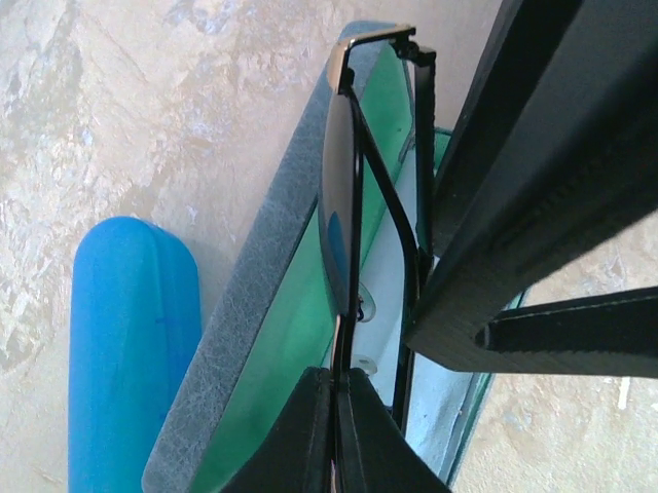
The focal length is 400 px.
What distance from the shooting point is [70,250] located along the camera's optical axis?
0.26 metres

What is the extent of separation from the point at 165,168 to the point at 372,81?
0.565ft

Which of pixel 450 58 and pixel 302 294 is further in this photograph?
pixel 450 58

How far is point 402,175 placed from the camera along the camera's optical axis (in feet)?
0.59

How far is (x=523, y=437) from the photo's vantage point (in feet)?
0.51

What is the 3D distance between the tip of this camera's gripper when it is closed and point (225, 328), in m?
0.04

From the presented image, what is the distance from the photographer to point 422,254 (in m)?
0.10

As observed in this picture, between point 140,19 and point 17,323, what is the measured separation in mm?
231

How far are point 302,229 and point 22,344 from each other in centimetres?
25.3

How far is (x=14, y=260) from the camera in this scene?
28.1 centimetres

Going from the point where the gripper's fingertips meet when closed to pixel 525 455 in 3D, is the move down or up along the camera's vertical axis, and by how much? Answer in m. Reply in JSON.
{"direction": "down", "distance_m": 0.046}

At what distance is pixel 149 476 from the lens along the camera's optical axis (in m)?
0.11

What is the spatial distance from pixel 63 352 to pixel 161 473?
18.1cm

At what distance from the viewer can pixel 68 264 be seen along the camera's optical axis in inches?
10.28

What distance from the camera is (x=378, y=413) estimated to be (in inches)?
2.74

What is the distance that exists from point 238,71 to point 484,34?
5.59 inches

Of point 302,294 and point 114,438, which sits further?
point 114,438

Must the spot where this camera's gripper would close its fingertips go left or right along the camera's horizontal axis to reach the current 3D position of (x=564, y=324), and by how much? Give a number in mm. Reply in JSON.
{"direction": "right", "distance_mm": 38}

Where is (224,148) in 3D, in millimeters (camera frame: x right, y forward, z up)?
(-62, 236, 59)

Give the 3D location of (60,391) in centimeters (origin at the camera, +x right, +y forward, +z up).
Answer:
(-16.4, 24.0, -8.7)

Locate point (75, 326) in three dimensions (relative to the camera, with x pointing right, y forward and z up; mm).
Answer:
(-123, 192, -38)

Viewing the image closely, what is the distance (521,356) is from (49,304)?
0.29 m

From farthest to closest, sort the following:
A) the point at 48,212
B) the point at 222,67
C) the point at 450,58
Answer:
the point at 48,212 > the point at 222,67 > the point at 450,58

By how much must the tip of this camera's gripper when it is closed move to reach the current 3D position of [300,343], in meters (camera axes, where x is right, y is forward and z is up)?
(-0.012, 0.050, -0.001)

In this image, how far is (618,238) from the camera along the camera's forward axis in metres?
0.16

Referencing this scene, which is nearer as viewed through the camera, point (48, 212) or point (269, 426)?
point (269, 426)

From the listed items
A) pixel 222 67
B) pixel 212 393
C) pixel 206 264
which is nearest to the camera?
pixel 212 393
